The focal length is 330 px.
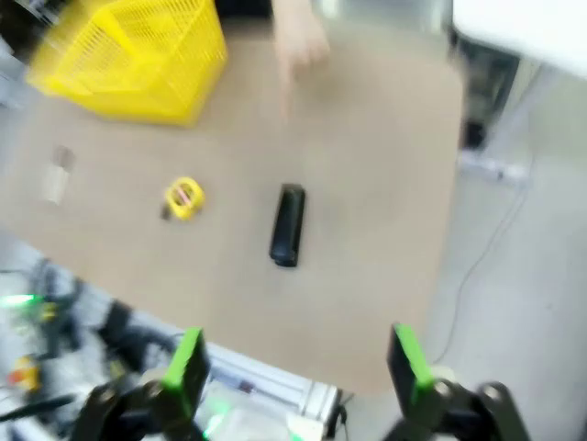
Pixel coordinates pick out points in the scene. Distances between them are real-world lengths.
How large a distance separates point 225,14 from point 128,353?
0.809 m

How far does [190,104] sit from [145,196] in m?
0.186

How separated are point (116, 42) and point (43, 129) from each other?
325 millimetres

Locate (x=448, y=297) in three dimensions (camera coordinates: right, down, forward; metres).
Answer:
(0.649, 0.287, 1.268)

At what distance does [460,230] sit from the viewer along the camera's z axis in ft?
4.291

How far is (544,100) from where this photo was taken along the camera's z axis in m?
1.318

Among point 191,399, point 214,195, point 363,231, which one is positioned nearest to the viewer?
point 191,399

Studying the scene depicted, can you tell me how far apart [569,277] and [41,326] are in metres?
2.021

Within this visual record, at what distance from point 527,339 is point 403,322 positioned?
1182 mm

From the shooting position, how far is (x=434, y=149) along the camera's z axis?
0.479 metres

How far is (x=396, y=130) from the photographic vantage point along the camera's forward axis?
497 mm

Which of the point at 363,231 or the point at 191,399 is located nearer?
the point at 191,399

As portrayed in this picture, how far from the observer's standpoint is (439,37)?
1520 millimetres

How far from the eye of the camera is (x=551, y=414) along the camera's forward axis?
3.382 ft

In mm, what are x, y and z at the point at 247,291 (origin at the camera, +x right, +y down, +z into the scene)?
(-70, 95, 490)

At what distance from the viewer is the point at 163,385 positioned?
0.091m

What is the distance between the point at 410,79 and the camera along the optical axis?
51.2cm

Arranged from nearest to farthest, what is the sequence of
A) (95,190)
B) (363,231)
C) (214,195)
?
(363,231) → (214,195) → (95,190)

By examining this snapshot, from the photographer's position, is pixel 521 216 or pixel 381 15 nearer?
pixel 521 216

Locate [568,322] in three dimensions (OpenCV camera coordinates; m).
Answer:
(1.262, 0.434, 1.108)

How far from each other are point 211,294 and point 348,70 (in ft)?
1.463

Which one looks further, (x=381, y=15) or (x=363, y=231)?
(x=381, y=15)

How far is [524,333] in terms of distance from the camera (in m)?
1.157
